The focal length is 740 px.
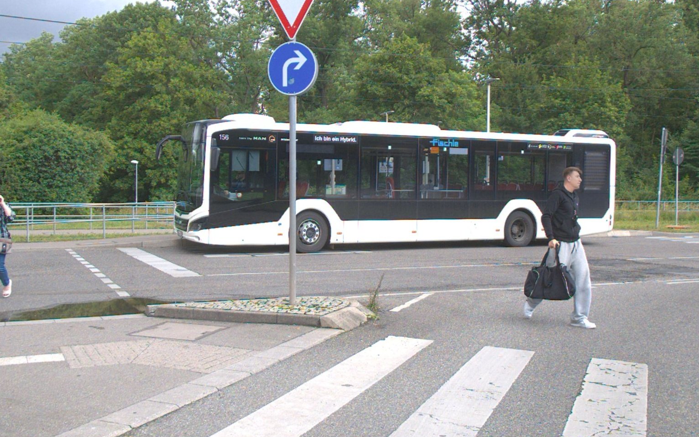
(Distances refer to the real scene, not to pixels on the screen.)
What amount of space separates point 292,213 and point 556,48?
58.5m

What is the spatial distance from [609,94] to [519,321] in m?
48.9

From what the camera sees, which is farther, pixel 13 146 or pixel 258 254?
pixel 13 146

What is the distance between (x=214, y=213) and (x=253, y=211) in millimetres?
928

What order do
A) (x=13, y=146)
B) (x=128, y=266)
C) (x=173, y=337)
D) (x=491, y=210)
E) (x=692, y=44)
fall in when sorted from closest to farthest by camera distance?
1. (x=173, y=337)
2. (x=128, y=266)
3. (x=491, y=210)
4. (x=13, y=146)
5. (x=692, y=44)

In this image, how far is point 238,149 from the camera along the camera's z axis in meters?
16.3

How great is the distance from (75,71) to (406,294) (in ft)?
230

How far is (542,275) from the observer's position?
27.5ft

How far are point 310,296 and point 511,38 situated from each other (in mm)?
73694

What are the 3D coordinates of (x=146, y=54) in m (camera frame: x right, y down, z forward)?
(-16.41, -12.66, 58.95)

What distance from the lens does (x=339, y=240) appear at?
17.4m

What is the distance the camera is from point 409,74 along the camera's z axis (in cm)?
4478

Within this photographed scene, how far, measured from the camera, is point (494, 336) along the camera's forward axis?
7695mm

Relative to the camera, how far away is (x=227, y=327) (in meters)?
7.98

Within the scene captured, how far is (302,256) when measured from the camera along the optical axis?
16191mm

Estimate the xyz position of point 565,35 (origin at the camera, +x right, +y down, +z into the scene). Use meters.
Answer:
(22.54, -18.21, 76.84)

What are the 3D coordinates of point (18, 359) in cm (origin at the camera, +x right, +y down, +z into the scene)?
(-288, 117, 640)

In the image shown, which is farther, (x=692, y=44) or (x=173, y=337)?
(x=692, y=44)

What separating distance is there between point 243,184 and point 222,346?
9819 mm

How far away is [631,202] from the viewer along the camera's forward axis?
169 ft

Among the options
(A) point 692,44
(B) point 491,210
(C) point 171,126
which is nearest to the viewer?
(B) point 491,210

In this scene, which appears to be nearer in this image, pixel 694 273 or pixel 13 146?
pixel 694 273

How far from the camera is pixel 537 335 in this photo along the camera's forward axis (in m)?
7.88
